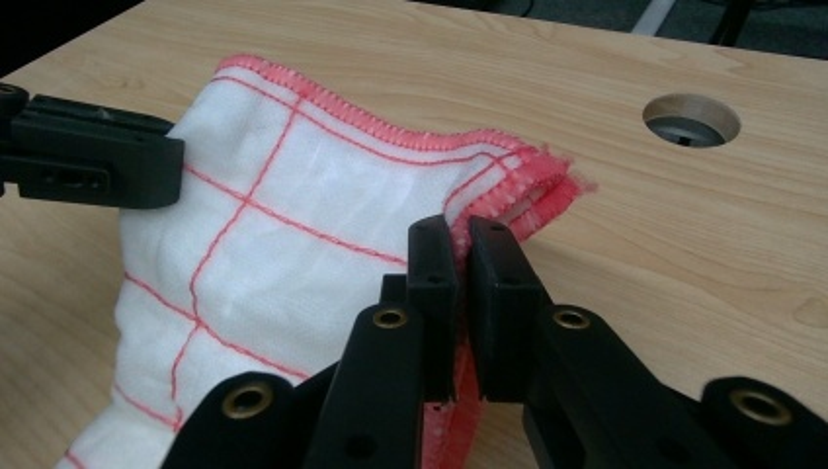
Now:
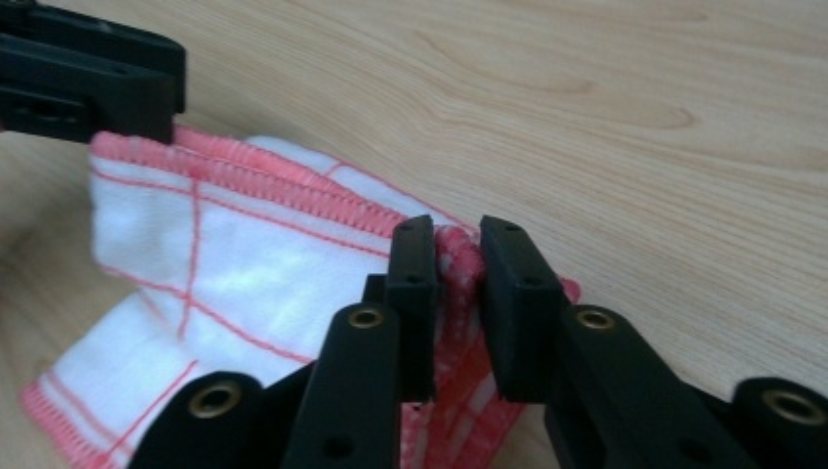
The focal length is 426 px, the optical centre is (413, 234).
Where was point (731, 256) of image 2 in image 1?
out of view
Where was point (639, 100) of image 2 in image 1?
hidden
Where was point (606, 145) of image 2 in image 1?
hidden
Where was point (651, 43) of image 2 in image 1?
hidden
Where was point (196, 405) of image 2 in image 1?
on the gripper
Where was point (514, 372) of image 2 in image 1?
on the gripper
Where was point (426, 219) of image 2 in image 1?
on the gripper
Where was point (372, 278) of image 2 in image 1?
on the gripper
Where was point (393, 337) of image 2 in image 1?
on the gripper
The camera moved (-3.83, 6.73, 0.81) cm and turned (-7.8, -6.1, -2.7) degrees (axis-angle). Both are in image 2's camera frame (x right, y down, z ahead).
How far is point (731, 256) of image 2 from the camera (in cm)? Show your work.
Match in image 1: out of view, so can't triangulate
Depth by eye ≈ 13.6 cm
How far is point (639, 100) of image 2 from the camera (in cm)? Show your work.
Match in image 1: hidden, so can't triangulate
Depth by eye ≈ 17.6 cm
